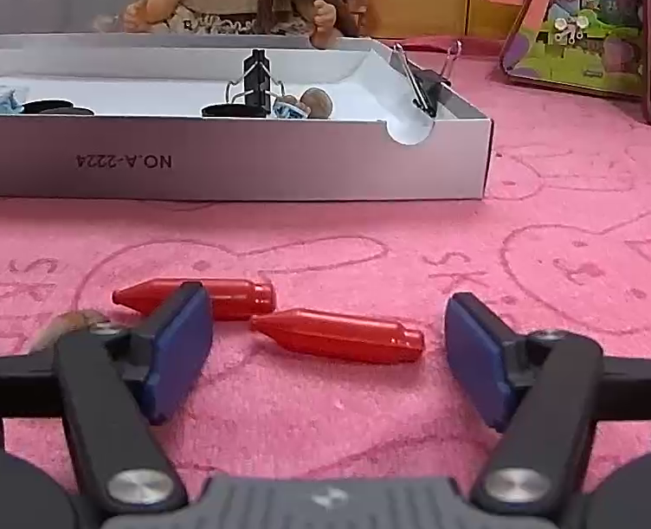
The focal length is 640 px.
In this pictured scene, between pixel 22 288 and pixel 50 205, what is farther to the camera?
pixel 50 205

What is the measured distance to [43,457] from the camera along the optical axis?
12.7 centimetres

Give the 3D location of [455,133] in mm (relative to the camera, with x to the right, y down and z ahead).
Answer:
(53, -52, 254)

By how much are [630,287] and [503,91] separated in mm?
316

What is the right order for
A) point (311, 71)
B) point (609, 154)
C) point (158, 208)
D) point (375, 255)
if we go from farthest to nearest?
point (311, 71), point (609, 154), point (158, 208), point (375, 255)

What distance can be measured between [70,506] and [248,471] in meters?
0.08

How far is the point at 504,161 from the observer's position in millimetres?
322

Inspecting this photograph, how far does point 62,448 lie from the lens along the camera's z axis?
5.13 inches

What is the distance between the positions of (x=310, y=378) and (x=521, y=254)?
0.10 meters

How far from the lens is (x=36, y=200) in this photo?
0.786ft

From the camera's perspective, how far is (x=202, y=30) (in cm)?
54.5

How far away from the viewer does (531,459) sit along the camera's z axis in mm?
66

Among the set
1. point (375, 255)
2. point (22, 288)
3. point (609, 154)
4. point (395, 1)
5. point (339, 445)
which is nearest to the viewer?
point (339, 445)

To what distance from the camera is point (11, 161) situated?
0.760 ft

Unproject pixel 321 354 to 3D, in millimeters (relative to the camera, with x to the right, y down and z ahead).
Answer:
(-1, 23, 167)

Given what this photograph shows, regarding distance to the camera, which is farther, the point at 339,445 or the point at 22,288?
the point at 22,288

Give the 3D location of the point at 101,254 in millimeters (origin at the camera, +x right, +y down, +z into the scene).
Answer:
(-74, -1, 207)

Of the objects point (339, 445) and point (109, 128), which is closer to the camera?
point (339, 445)

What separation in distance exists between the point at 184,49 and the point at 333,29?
0.16 metres

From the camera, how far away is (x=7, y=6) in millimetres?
570

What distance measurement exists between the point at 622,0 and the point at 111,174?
43.0cm

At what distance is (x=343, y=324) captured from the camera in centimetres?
16.6

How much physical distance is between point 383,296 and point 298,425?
66 millimetres
